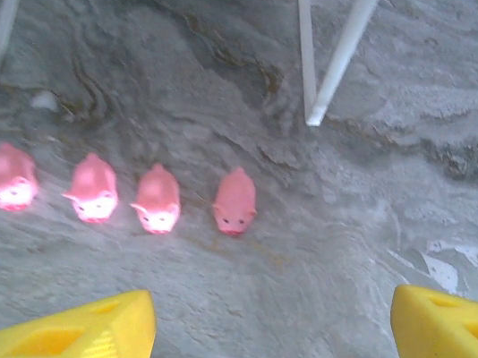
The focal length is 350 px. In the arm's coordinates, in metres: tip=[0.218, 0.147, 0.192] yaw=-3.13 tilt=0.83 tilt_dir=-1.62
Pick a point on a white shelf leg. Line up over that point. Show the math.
White shelf leg: at (9, 9)
Going straight down, the gripper lands at: (257, 310)
Error right in the image ≈ -0.234 m
Error up in the image ≈ 0.267 m
Image right, in the arm's axes = (cos(yaw), sin(yaw)) = (cos(-3.13), sin(-3.13)) = (-1.000, -0.012)
Image up, in the arm's axes = (-sin(yaw), cos(yaw)) = (0.012, -1.000)
Move = error right × image right + error up × image up = -0.234 × (-1.000, -0.012) + 0.267 × (0.012, -1.000) = (0.237, -0.264) m
Target = tip + move = (0.218, 0.147) + (0.237, -0.264) = (0.455, -0.117) m
Length of the move = √(0.237² + (-0.264)²) = 0.355 m
Already lined up (within 0.02 m)? 0.355 ≥ 0.02, so no
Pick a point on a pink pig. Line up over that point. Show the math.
Pink pig: at (11, 183)
Going straight down, the gripper lands at: (257, 310)
Error right in the image ≈ -0.177 m
Error up in the image ≈ 0.086 m
Image right, in the arm's axes = (cos(yaw), sin(yaw)) = (cos(-3.13), sin(-3.13)) = (-1.000, -0.012)
Image up, in the arm's axes = (-sin(yaw), cos(yaw)) = (0.012, -1.000)
Move = error right × image right + error up × image up = -0.177 × (-1.000, -0.012) + 0.086 × (0.012, -1.000) = (0.178, -0.084) m
Target = tip + move = (0.218, 0.147) + (0.178, -0.084) = (0.396, 0.063) m
Length of the move = √(0.178² + (-0.084)²) = 0.197 m
Already lined up (within 0.02 m)? 0.197 ≥ 0.02, so no
